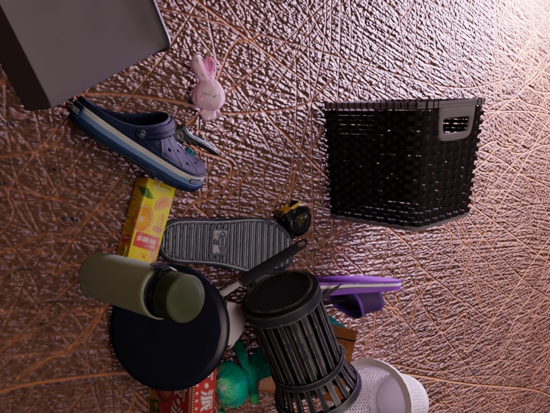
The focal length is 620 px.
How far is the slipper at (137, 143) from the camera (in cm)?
94.9
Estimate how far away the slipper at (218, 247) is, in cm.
110.4
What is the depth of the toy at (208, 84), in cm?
105.9
